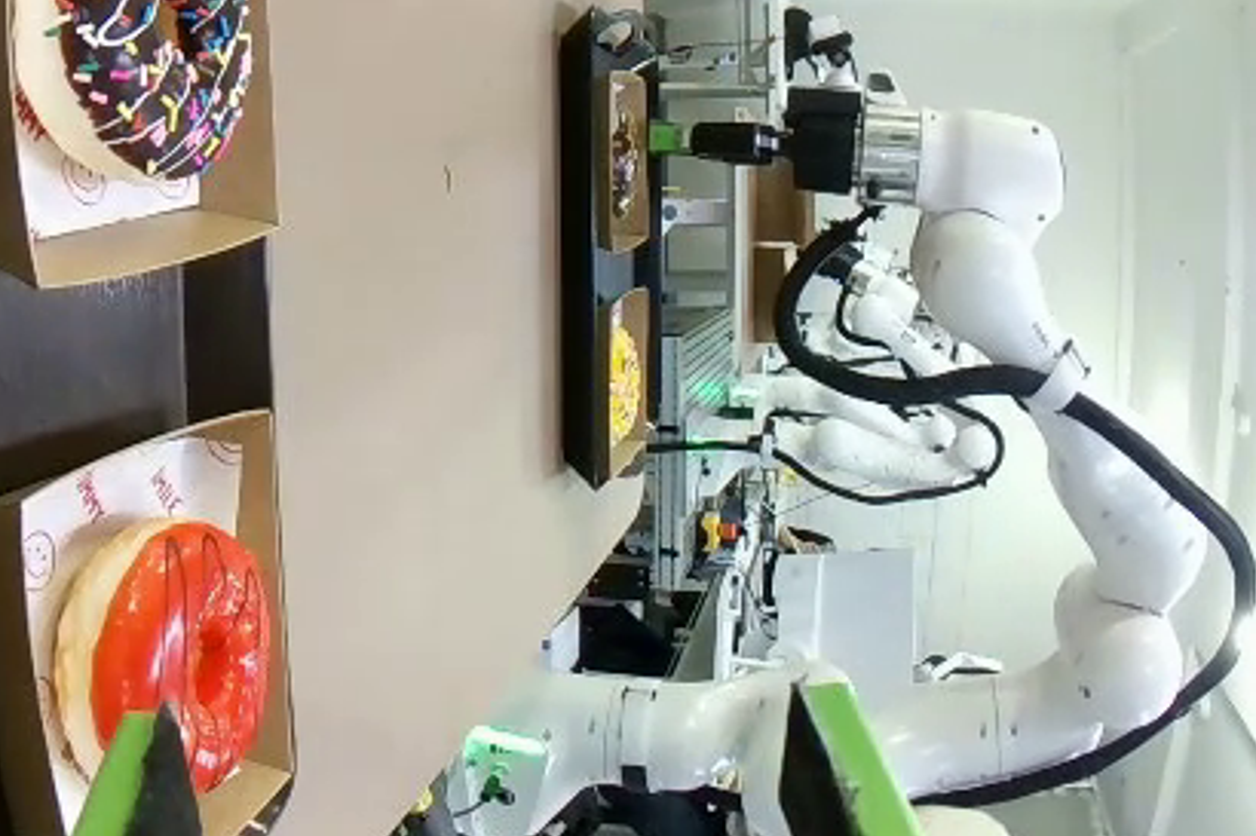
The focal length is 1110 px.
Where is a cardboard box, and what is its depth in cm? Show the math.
Location: (623, 90)
Opposite edges: (620, 71), (625, 249)
Size in the image = sqrt((625 - 620)^2 + (249 - 71)^2) = 178 px
Actual size: about 14.8 cm
Depth = focal length * actual size / size in the image = 1110 * 14.8 / 178 = 92.3 cm
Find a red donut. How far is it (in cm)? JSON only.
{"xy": [160, 626], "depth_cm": 31.5}
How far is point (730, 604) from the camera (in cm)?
259.5
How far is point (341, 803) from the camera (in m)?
0.516
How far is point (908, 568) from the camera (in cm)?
234.5
